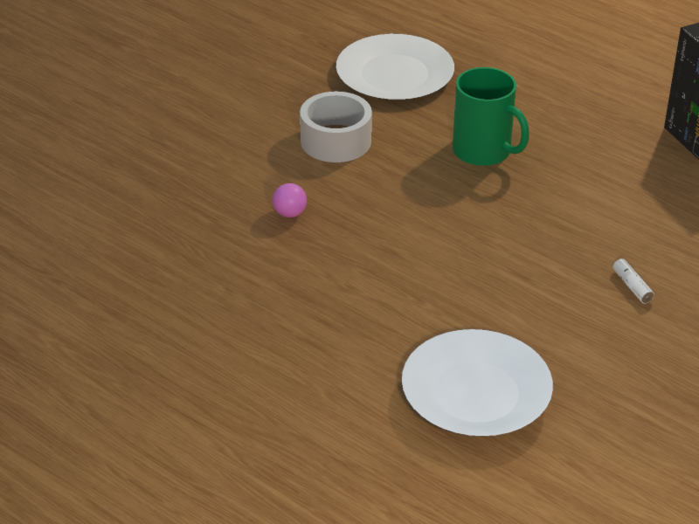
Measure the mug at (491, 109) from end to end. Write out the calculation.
Actual size ≈ 12.7 cm
Edges: (491, 67), (491, 164)
Size in pixels = 164 - 67 = 97 px
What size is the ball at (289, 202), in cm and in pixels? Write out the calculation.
Actual size ≈ 4.1 cm
Edges: (289, 183), (289, 217)
Size in pixels = 217 - 183 = 34 px
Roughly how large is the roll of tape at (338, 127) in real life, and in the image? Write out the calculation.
Actual size ≈ 9.2 cm
Edges: (301, 127), (370, 127)
Size in pixels = 370 - 301 = 69 px
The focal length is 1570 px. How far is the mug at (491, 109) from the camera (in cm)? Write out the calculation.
Depth = focal length * actual size / size in pixels = 1570 * 12.7 / 97 = 205.6 cm
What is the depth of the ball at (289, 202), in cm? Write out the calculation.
Depth = focal length * actual size / size in pixels = 1570 * 4.1 / 34 = 189.3 cm
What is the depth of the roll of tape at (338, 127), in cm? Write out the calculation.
Depth = focal length * actual size / size in pixels = 1570 * 9.2 / 69 = 209.3 cm
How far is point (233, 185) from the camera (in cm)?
202.2
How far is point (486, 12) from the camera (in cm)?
234.6
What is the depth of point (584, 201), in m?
2.00
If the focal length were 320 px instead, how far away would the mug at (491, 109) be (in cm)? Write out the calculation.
Depth = focal length * actual size / size in pixels = 320 * 12.7 / 97 = 41.9 cm
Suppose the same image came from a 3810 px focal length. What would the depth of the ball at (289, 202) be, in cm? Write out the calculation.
Depth = focal length * actual size / size in pixels = 3810 * 4.1 / 34 = 459.4 cm
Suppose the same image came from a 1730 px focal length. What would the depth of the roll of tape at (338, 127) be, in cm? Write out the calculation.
Depth = focal length * actual size / size in pixels = 1730 * 9.2 / 69 = 230.7 cm
